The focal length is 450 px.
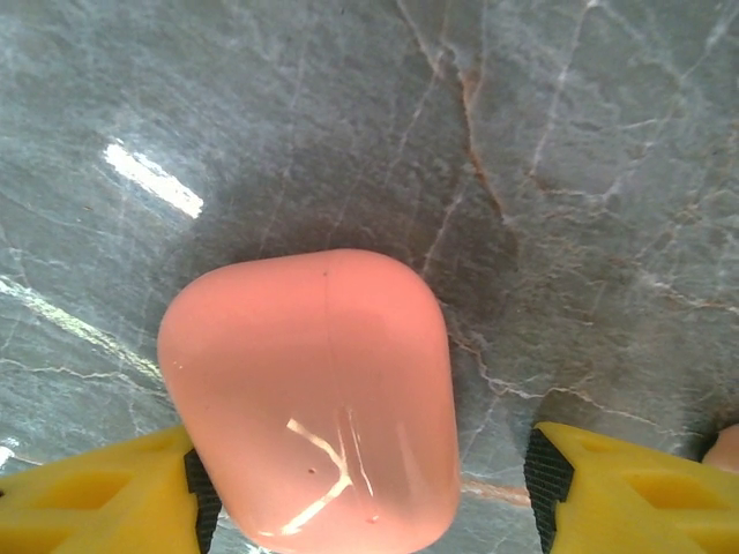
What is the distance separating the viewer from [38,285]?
0.271 ft

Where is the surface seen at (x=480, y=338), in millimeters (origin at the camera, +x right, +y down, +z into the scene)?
(19, 12, 81)

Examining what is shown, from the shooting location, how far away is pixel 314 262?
65mm

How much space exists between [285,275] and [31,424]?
0.265 ft

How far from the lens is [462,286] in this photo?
77 mm

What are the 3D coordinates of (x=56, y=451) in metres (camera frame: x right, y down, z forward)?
(-0.074, 0.041, 0.104)

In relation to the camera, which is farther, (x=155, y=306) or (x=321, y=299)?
(x=155, y=306)

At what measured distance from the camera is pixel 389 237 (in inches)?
2.89

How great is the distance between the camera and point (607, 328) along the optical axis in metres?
0.08

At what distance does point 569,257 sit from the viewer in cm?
7.3

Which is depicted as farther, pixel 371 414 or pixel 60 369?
pixel 60 369

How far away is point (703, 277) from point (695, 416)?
0.102 ft

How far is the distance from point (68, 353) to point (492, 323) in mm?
83

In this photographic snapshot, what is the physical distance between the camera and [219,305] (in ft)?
0.21

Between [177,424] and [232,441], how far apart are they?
0.04m

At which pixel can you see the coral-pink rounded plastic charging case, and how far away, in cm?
(312,404), 6.5 cm

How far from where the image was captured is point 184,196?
7.3cm

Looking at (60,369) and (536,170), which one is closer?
(536,170)
